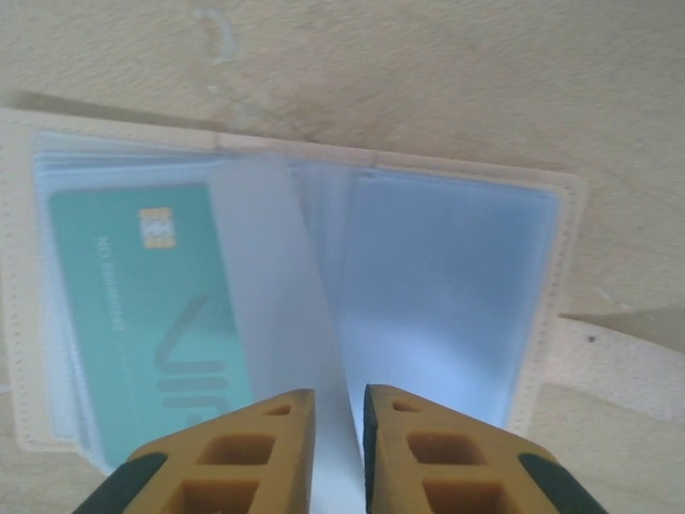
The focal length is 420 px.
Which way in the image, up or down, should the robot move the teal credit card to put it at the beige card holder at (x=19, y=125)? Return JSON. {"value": "up"}
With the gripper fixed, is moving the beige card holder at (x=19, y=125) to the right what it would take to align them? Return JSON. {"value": true}
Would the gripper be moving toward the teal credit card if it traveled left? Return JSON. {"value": true}
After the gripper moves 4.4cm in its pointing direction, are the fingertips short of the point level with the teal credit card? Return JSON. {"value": false}
